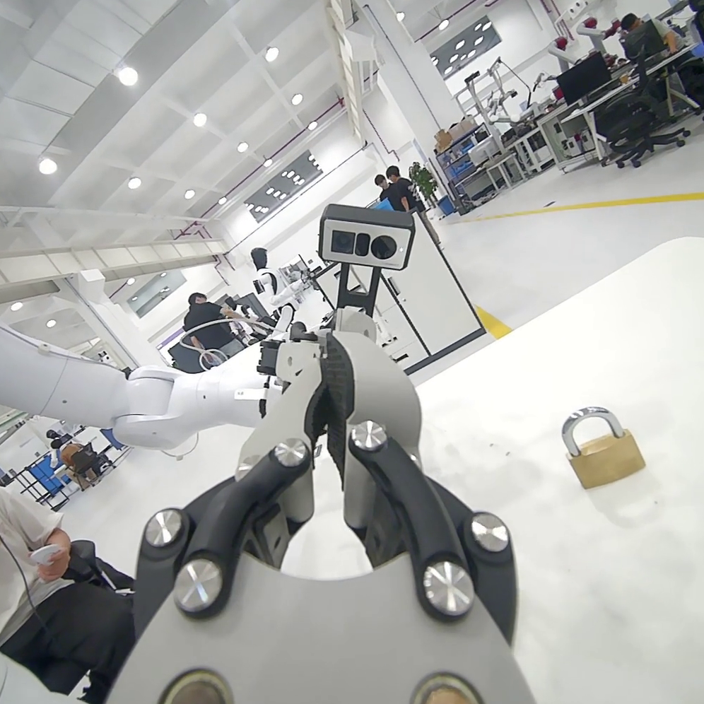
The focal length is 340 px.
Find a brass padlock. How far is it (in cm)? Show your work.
Position in the image: (604, 459)
Endpoints: (568, 459), (629, 430)
Apparent size = sqrt((629 - 568)**2 + (459 - 430)**2) = 68 px
Real size ~ 4.4 cm
Distance = focal length * real size / apparent size = 340 * 4.4 / 68 = 22.0 cm
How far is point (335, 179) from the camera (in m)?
6.244
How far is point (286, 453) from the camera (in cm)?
9.1
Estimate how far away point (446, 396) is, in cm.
47.1
